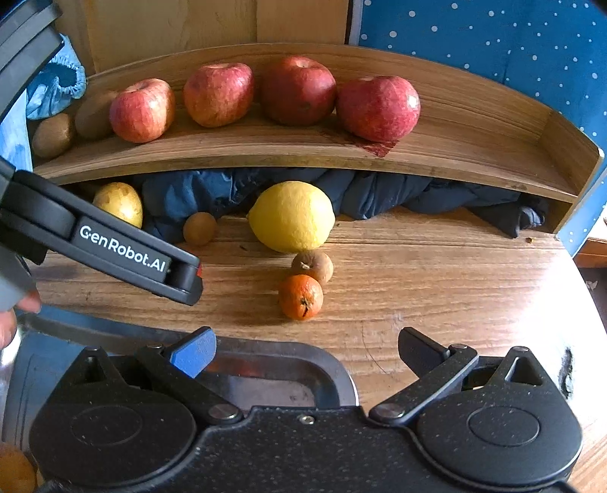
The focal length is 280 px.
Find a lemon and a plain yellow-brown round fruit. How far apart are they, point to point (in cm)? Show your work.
Lemon: at (291, 218), depth ~ 19.1 cm
Plain yellow-brown round fruit: at (118, 199), depth ~ 19.4 cm
Gap in the image plane ~ 14.8 cm
Depth gap = 19.4 - 19.1 = 0.3 cm
Distance = sqrt(gap in the image plane**2 + depth gap**2) = sqrt(14.8**2 + 0.3**2) = 14.8 cm
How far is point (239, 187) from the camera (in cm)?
22.6
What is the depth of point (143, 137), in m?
0.196
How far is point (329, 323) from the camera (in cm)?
19.1
